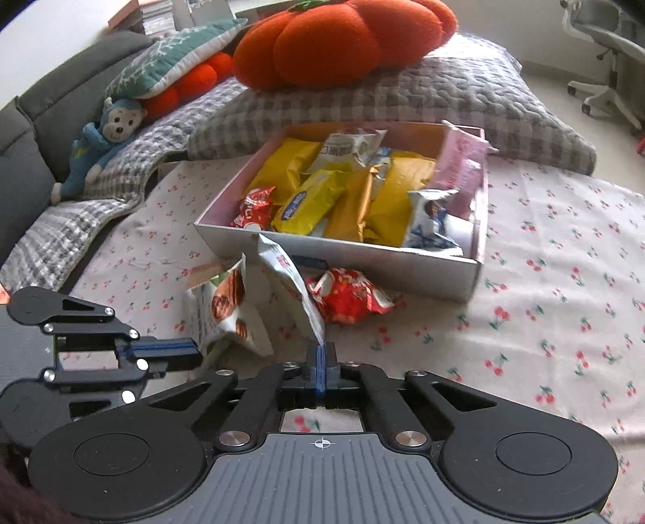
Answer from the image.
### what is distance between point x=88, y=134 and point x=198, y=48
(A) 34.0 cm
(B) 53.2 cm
A

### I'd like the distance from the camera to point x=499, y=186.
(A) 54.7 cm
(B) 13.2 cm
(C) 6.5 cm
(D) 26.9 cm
D

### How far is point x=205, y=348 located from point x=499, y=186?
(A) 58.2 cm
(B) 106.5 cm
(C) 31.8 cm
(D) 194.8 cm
C

